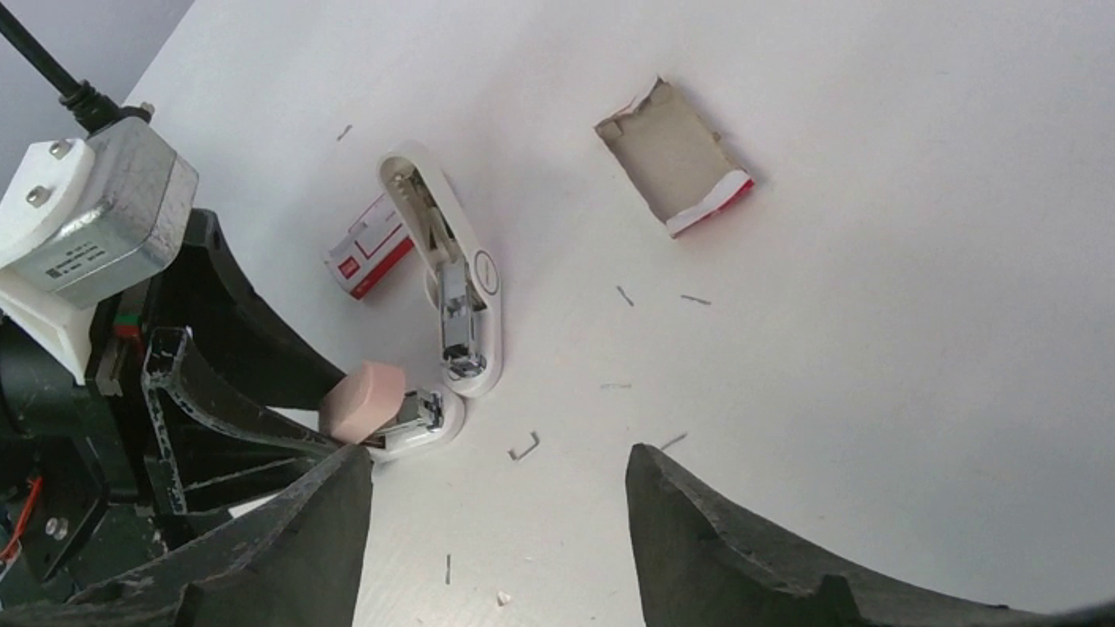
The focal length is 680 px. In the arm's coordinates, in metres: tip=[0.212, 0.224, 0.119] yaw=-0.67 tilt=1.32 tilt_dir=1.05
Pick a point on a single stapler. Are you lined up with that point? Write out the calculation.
Single stapler: at (452, 300)
Spot straight below the gripper: (665, 532)
Error right in the image: about -0.081 m
Error up in the image: about 0.107 m
Image right, in the arm's axes = (cos(yaw), sin(yaw)) = (cos(-0.67), sin(-0.67)) = (0.784, -0.621)
Image up, in the arm's axes = (-sin(yaw), cos(yaw)) = (0.621, 0.784)
Move = error right * image right + error up * image up = -0.081 * (0.784, -0.621) + 0.107 * (0.621, 0.784) = (0.003, 0.134) m
Target = tip + move = (0.212, 0.224) + (0.003, 0.134) = (0.215, 0.358) m
Distance to move = sqrt(0.003^2 + 0.134^2) = 0.134 m
Lined up (within 0.02 m)? 0.134 >= 0.02, so no
